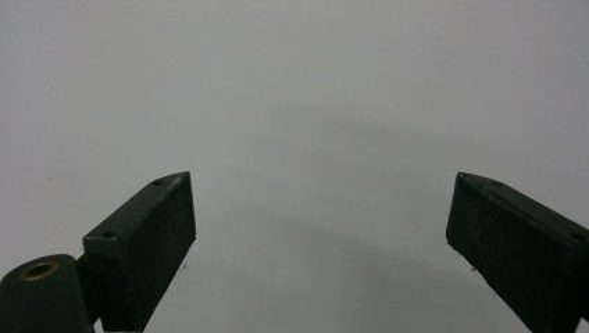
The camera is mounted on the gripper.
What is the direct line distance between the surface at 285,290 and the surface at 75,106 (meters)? About 0.168 meters apart.
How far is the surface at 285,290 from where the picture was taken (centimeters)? 12.0 centimeters.
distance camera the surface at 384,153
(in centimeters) 15.7 centimeters or so.
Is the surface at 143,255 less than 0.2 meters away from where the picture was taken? yes
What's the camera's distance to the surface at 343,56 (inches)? Looks like 8.0 inches.
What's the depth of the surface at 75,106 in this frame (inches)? Maybe 7.2 inches.
